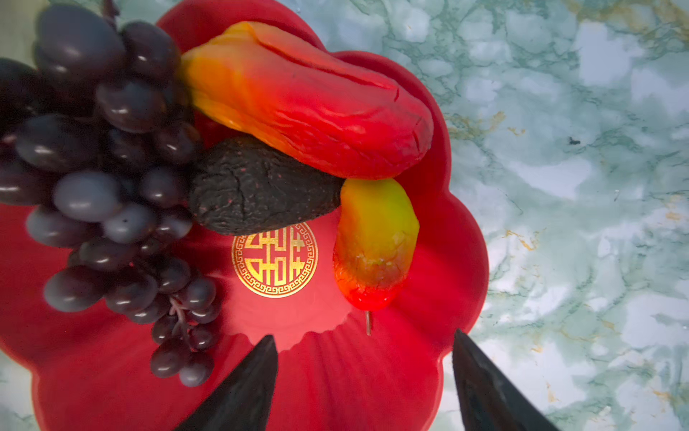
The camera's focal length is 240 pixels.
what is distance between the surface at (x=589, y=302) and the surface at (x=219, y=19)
Approximately 30.1 cm.
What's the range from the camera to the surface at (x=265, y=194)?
Approximately 12.1 cm.
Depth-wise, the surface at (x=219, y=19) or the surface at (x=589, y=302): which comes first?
The surface at (x=219, y=19).
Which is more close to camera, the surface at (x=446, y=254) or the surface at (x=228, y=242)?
The surface at (x=446, y=254).
